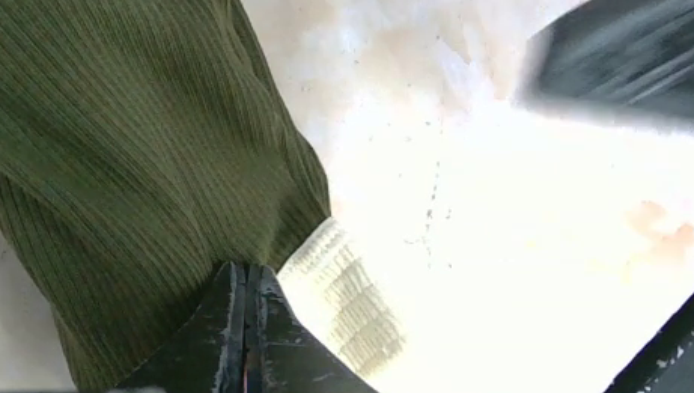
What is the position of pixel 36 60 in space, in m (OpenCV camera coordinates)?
(-0.053, -0.023, 0.104)

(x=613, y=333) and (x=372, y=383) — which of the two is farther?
(x=613, y=333)

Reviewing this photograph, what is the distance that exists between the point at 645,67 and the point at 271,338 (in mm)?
62

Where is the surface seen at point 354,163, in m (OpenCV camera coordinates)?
(0.001, -0.009, 0.186)

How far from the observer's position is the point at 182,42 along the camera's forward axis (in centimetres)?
12.7

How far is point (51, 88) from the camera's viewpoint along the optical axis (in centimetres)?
10.6

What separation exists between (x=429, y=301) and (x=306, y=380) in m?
0.12

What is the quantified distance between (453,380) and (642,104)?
0.14m

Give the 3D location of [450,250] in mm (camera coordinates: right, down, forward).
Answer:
(31, 17, 207)

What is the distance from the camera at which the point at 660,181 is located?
27.7 cm

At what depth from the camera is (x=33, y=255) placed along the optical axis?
113 mm

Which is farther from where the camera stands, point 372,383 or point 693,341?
point 693,341

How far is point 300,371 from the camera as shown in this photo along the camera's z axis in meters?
0.09

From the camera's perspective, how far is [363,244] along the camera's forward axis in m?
0.19

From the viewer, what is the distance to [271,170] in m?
0.15

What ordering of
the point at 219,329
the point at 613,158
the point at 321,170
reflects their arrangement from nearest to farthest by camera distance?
the point at 219,329 < the point at 321,170 < the point at 613,158

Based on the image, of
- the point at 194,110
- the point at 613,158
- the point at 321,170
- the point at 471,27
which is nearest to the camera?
the point at 194,110

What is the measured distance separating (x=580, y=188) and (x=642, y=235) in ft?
0.14

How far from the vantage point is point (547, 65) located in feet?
0.29

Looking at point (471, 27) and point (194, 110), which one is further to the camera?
point (471, 27)

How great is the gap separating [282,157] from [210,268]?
34mm

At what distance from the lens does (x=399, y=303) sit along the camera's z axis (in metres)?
0.20

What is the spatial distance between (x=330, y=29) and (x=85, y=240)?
9.7cm
